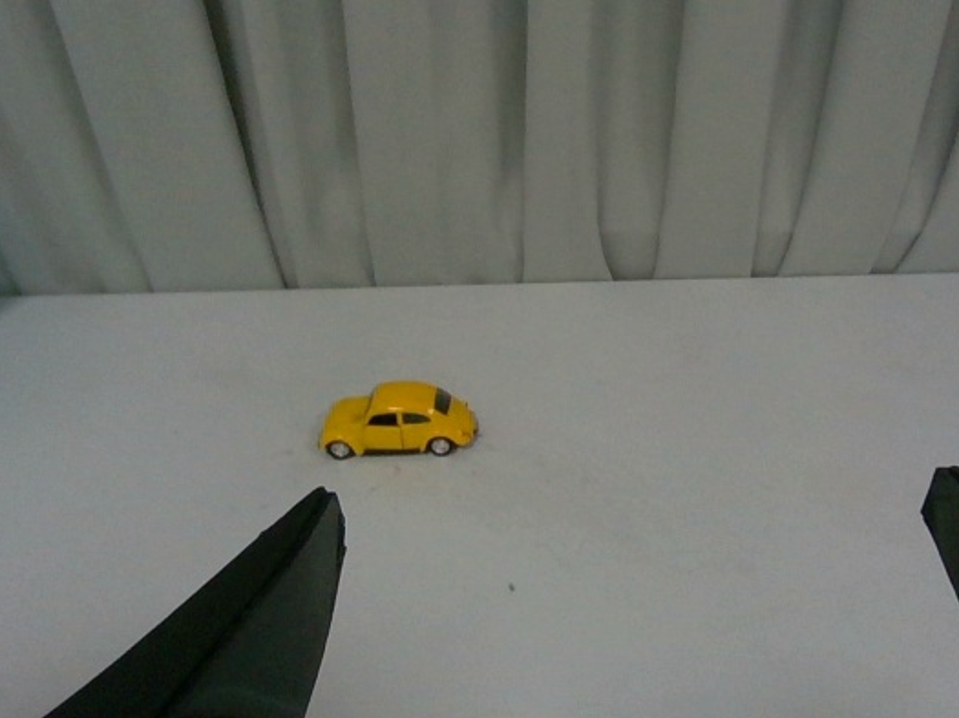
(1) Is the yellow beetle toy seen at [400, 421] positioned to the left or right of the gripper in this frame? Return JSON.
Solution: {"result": "left"}
